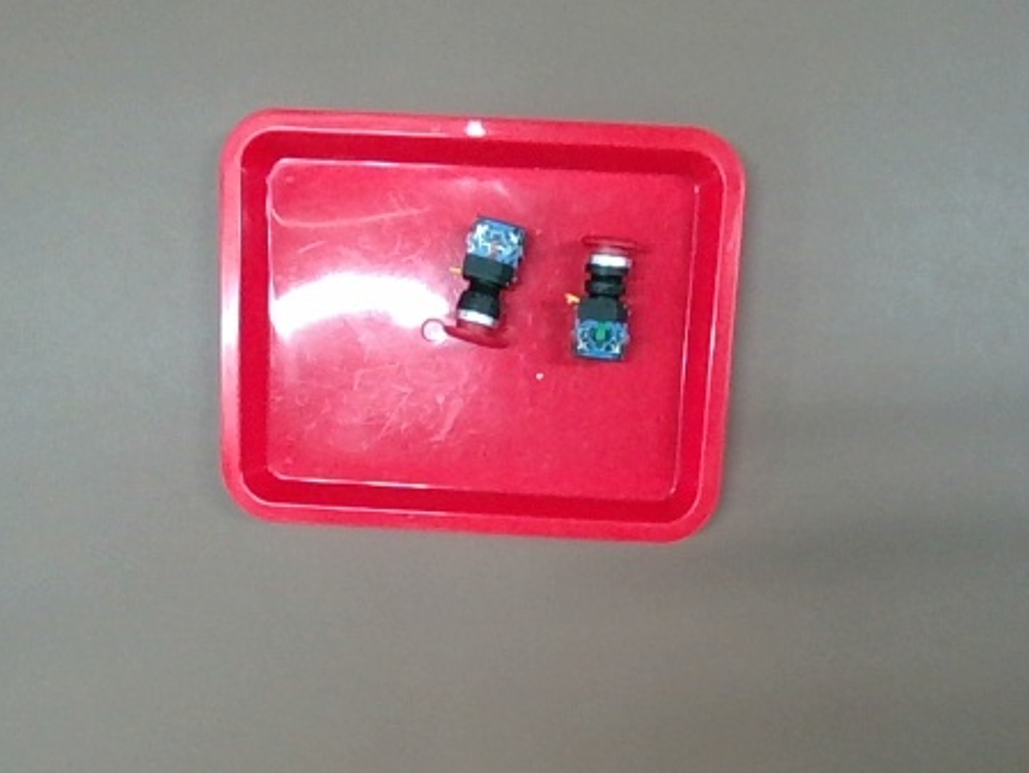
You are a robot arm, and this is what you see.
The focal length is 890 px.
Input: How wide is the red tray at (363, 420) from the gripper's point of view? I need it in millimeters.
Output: 331
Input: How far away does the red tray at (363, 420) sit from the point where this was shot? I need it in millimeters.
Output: 616
